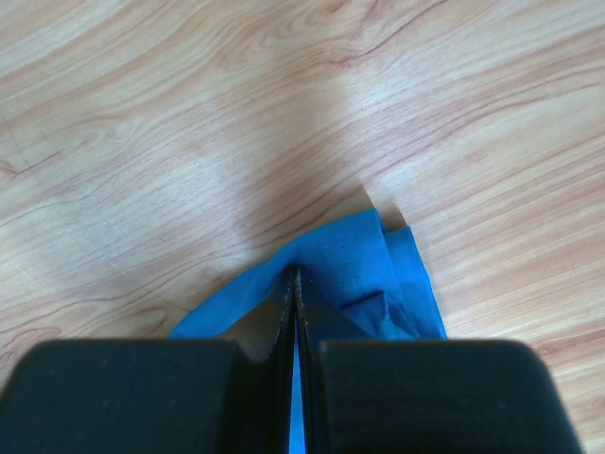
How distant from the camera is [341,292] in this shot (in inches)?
5.69

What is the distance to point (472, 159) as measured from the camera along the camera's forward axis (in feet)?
0.421

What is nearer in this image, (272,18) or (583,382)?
(272,18)

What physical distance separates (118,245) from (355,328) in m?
0.105

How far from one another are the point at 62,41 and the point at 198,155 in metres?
0.051

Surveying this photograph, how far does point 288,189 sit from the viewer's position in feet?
0.437

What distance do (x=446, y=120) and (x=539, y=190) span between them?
0.154ft

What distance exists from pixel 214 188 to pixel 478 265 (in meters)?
0.110

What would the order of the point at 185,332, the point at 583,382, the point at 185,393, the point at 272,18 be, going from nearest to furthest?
the point at 185,393 → the point at 272,18 → the point at 185,332 → the point at 583,382

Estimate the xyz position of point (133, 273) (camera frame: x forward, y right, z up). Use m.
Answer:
(0.150, -0.068, -0.020)

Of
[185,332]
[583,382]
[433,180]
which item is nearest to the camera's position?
[433,180]

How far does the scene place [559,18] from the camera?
0.353 ft

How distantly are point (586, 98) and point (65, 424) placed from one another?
155 millimetres

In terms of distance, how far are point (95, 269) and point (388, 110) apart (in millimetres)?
129

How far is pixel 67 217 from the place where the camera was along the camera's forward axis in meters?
0.138

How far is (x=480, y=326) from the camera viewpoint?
0.544 feet

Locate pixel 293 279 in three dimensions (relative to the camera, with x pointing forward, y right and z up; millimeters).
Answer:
(126, -2, -19)

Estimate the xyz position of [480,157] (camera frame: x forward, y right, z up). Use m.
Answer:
(0.128, 0.064, 0.024)

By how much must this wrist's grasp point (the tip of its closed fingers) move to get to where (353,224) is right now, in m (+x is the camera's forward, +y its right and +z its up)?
(-0.013, 0.021, 0.021)

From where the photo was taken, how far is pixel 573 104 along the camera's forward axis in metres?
0.119

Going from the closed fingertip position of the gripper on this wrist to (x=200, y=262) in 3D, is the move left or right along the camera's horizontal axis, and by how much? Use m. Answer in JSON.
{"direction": "left", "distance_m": 0.038}

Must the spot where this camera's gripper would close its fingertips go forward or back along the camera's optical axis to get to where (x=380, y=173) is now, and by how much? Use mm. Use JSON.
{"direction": "back", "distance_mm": 18}

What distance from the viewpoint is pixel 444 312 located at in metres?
0.161

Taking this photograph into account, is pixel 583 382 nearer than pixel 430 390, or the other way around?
pixel 430 390

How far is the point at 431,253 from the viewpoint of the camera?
147 millimetres

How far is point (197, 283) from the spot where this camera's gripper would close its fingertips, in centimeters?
4.2

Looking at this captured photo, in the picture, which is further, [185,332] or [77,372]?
[185,332]
